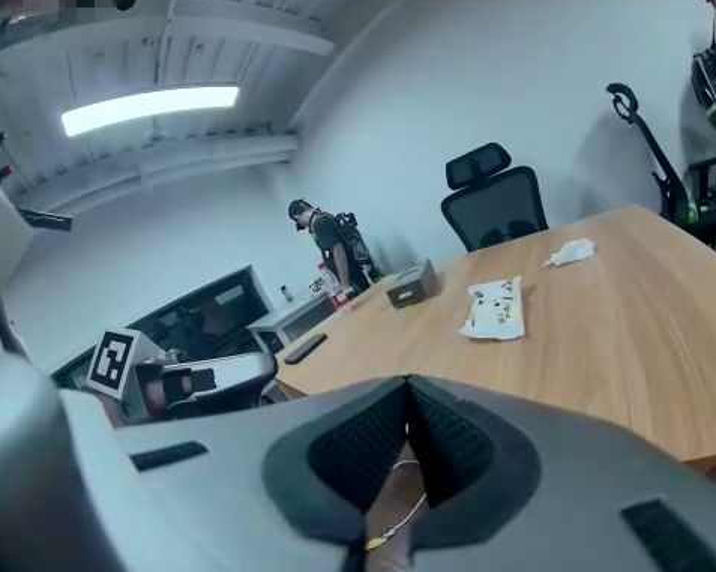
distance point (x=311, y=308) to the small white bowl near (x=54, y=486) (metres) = Not found.
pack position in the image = (x=496, y=308)
